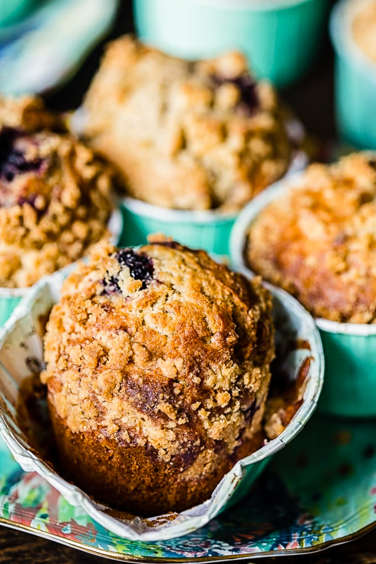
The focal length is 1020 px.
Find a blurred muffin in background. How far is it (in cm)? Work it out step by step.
Location: (185, 127)
Opposite edges: (89, 90), (287, 166)
Size in pixels = √((287 - 89)² + (166 - 90)²) = 212 px
Real size ≈ 7.5 cm
Depth = focal length × real size / size in pixels = 1020 × 7.5 / 212 = 36.1 cm
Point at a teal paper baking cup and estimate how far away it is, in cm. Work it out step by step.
Location: (185, 220)
Opposite edges: (121, 237), (305, 164)
Size in pixels = √((305 - 121)² + (237 - 164)²) = 198 px
Real size ≈ 6.9 cm
Depth = focal length × real size / size in pixels = 1020 × 6.9 / 198 = 35.5 cm
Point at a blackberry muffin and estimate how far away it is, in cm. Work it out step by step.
Location: (156, 373)
Opposite edges: (138, 513), (174, 242)
Size in pixels = √((174 - 138)² + (513 - 242)²) = 273 px
Real size ≈ 7.4 cm
Depth = focal length × real size / size in pixels = 1020 × 7.4 / 273 = 27.6 cm
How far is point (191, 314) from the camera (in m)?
0.277
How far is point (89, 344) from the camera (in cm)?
27.6
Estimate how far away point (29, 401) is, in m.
0.297
